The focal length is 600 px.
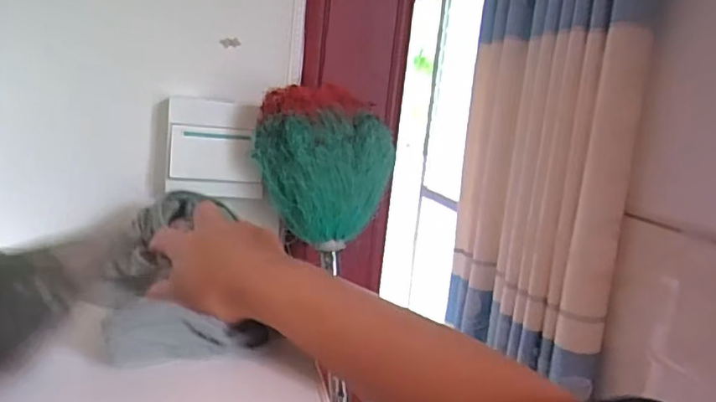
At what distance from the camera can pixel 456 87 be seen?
2.673 meters

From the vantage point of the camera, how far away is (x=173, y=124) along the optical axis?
512mm

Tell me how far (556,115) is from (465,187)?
545mm

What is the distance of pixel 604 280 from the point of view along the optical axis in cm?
146.2

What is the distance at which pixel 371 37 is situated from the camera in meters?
0.582

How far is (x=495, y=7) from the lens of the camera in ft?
6.133

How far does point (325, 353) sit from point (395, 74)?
1.138 ft

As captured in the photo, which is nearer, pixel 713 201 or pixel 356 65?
pixel 356 65

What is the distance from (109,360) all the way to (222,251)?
90 millimetres

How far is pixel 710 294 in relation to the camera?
146.8cm

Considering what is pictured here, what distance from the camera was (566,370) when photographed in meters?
1.472

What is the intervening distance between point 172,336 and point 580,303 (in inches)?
51.56

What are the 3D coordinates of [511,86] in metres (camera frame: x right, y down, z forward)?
(0.450, -0.335, 1.744)

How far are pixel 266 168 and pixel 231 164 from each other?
1.61 inches

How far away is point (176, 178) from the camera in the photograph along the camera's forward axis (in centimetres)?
51.4

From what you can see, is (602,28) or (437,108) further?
(437,108)

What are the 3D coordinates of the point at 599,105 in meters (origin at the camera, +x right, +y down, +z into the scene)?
(0.568, -0.226, 1.404)

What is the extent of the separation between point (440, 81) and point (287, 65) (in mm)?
2259

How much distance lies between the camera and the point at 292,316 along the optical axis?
1.149 ft

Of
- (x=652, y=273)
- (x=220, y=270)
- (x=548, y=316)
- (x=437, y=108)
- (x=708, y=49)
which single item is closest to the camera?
(x=220, y=270)

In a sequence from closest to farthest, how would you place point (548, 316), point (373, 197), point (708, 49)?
point (373, 197) < point (708, 49) < point (548, 316)

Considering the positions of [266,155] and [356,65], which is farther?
[356,65]

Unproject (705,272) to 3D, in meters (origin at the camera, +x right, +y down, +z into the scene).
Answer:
(0.844, 0.174, 1.447)
